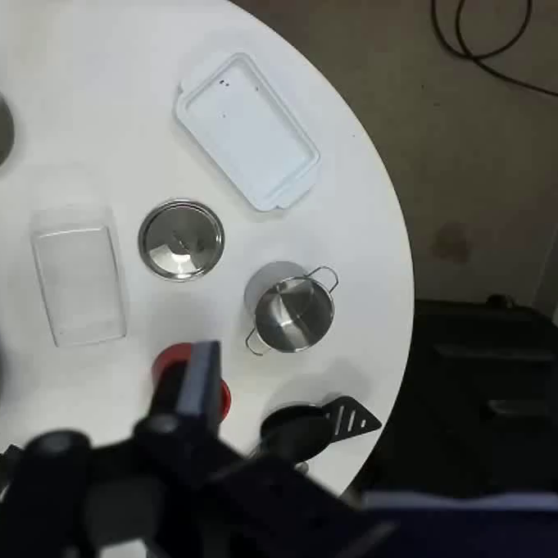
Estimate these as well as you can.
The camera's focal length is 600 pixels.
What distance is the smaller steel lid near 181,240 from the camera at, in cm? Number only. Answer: 67.4
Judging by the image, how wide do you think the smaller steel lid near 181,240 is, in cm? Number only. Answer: 9.6
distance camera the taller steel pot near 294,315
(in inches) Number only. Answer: 26.3
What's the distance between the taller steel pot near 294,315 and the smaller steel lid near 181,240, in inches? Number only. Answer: 6.0
